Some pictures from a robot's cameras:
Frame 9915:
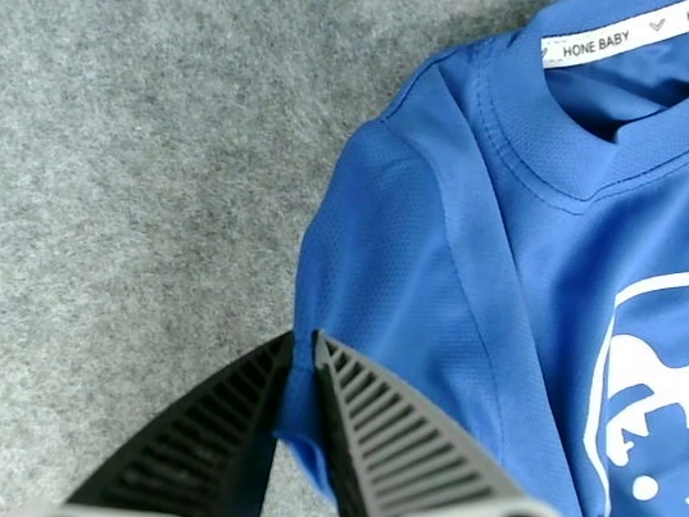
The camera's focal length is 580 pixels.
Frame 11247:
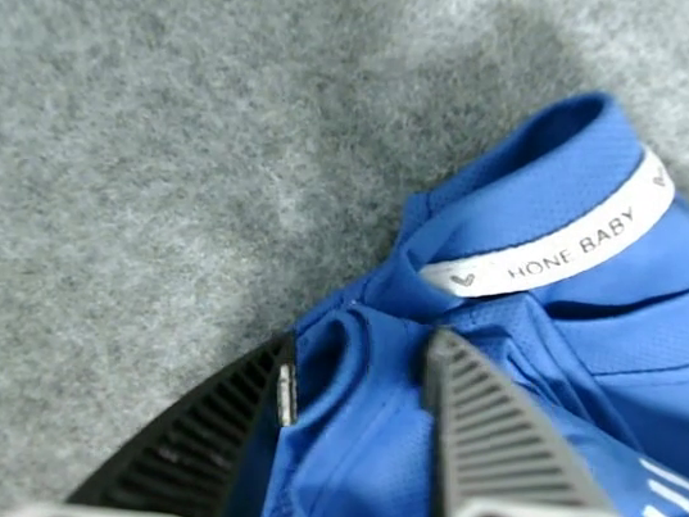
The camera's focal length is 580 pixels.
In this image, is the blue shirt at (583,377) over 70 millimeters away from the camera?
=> yes
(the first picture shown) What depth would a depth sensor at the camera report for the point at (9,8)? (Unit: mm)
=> 189 millimeters
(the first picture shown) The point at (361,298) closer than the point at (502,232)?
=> yes
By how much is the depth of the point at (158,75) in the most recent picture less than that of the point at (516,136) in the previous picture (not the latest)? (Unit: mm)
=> 60 millimeters
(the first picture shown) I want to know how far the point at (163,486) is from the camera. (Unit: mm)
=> 85 millimeters
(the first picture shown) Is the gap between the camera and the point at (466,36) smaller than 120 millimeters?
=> no
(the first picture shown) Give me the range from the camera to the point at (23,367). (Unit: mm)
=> 206 millimeters
